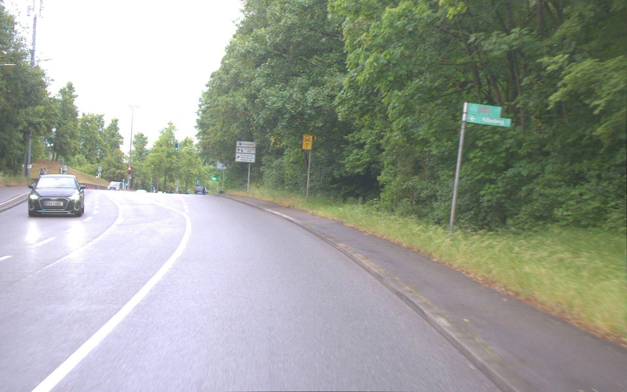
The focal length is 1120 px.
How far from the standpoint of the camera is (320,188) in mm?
56881

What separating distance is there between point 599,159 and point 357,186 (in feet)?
86.1

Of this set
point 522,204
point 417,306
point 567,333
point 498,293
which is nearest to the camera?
point 567,333

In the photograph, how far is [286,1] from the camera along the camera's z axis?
5371 centimetres

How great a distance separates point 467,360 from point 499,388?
3.79 ft

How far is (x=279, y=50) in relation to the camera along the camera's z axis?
51156 mm

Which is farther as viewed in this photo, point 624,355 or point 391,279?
point 391,279

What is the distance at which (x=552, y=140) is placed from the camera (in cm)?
2401

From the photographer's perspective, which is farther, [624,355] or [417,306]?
[417,306]

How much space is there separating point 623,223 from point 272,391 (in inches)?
568

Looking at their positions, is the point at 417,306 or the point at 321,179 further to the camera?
the point at 321,179

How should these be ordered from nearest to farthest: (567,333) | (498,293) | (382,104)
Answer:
(567,333) → (498,293) → (382,104)

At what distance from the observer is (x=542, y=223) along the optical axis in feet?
79.2

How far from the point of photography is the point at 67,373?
340 inches

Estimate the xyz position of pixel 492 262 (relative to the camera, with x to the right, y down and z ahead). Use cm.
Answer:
(251, 97, 1551)

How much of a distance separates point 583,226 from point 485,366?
45.8ft

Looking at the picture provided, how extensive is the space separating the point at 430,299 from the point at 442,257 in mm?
6535

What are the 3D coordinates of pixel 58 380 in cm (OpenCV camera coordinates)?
(-186, 137, 823)

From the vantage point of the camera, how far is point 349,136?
171 feet

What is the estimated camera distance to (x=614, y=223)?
2184 cm

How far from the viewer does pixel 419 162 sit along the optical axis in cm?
3198

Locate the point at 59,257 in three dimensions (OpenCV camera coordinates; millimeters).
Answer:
(-4504, 1157, 20002)

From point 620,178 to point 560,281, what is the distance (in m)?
10.7
